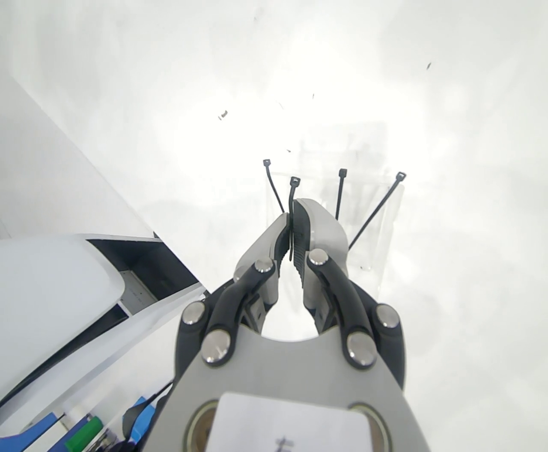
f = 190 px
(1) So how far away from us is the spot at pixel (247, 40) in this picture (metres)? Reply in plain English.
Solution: Along the camera's viewing axis, the spot at pixel (247, 40) is 0.160m out.
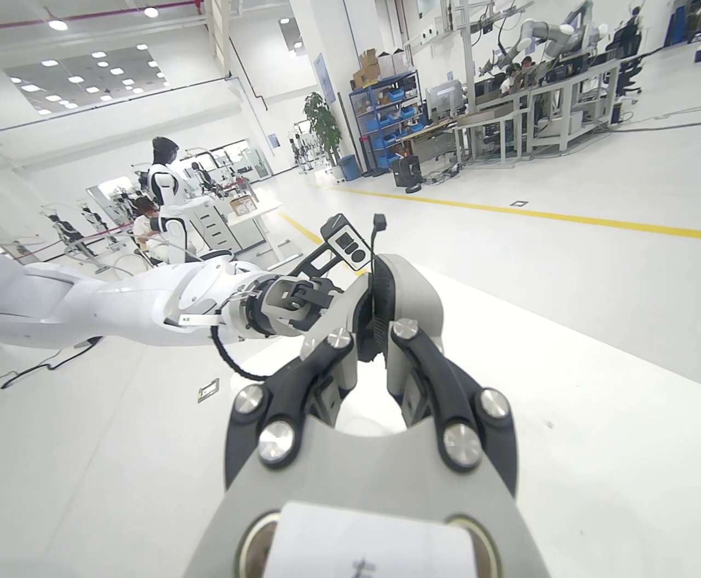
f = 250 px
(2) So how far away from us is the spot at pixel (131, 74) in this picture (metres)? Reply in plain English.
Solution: Along the camera's viewing axis, the spot at pixel (131, 74) is 4.840m out.
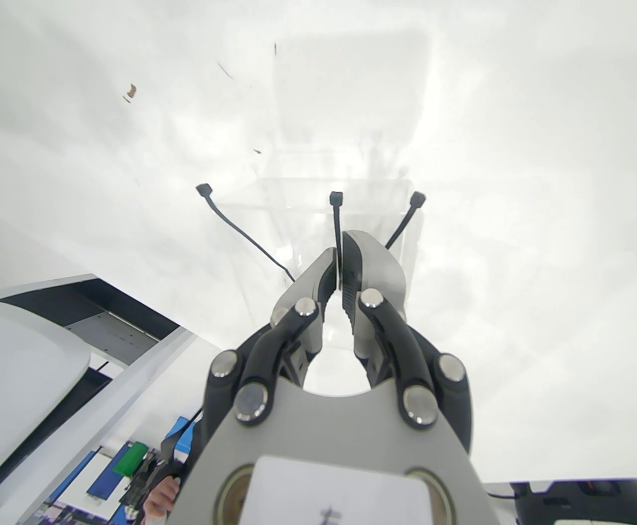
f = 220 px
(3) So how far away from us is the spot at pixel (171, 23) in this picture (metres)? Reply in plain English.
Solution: Along the camera's viewing axis, the spot at pixel (171, 23) is 0.103m out.
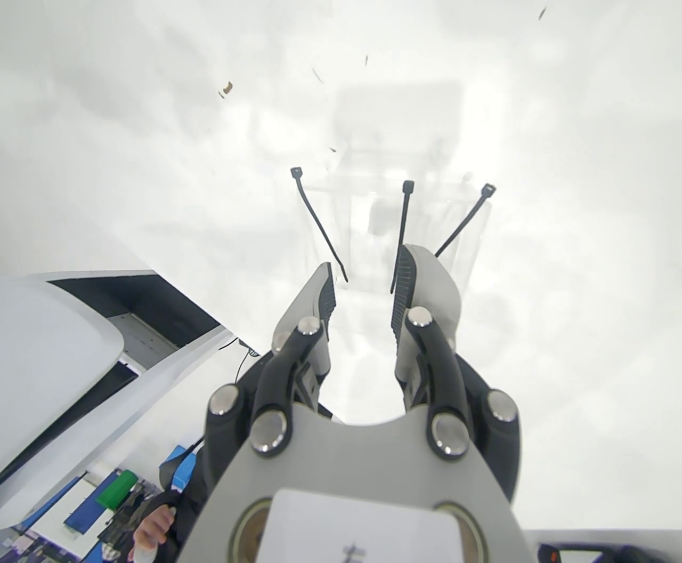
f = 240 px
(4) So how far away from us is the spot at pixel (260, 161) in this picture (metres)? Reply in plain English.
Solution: Along the camera's viewing axis, the spot at pixel (260, 161) is 0.164m out.
